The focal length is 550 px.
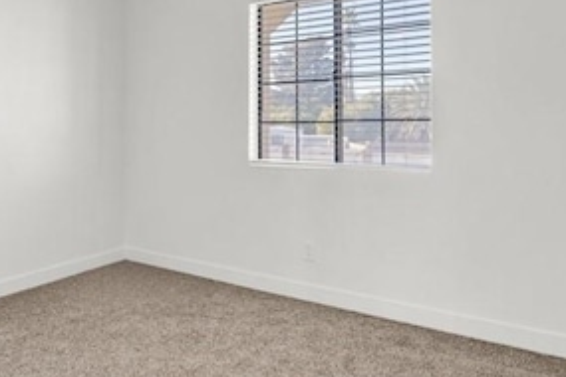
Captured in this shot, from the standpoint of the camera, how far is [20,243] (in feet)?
12.2

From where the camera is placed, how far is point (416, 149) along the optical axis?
11.5ft

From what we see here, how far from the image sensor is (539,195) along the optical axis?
10.1ft

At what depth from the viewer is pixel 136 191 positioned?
4522 mm

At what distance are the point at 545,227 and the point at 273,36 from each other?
2.07m

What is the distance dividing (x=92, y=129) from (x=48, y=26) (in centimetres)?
89

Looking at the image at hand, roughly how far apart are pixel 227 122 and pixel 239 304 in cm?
130

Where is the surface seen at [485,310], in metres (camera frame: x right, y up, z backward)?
(1.05, -0.63, -3.28)

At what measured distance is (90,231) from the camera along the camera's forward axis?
14.1 feet

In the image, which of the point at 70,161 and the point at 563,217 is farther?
the point at 70,161

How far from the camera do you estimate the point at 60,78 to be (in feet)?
12.9

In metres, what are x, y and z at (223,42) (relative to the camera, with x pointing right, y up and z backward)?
(-0.46, 1.10, -4.00)

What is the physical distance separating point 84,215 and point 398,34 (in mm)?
2671

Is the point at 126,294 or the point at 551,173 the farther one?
the point at 126,294

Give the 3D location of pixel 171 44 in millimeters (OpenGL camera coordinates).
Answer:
(-896, 1154, -4221)

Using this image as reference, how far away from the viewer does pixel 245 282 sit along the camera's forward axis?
13.3ft

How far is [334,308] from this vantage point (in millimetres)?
3689

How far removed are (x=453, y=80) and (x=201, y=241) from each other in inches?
84.1

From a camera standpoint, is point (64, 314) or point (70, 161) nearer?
point (64, 314)

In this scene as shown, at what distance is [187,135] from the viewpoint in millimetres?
4227

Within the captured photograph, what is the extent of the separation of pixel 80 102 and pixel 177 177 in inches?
38.3
